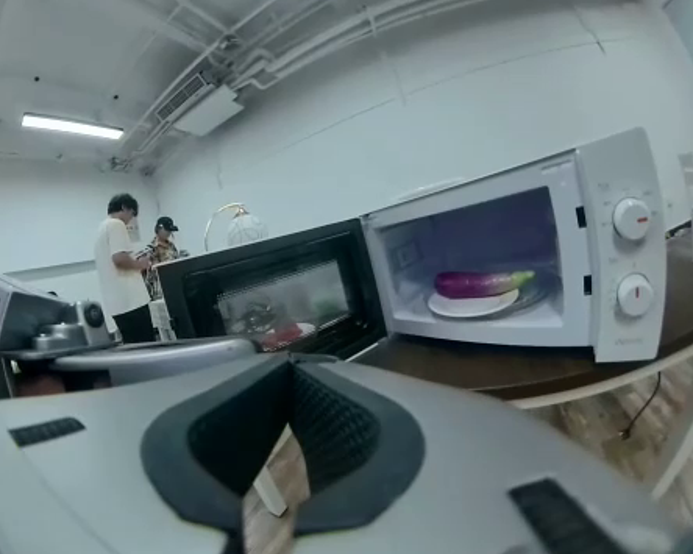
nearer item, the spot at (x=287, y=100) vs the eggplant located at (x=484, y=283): the eggplant located at (x=484, y=283)
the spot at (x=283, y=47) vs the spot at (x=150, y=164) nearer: the spot at (x=283, y=47)
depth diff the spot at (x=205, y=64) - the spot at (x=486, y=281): 4.0 feet
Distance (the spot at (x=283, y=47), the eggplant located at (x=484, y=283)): 9.6 feet
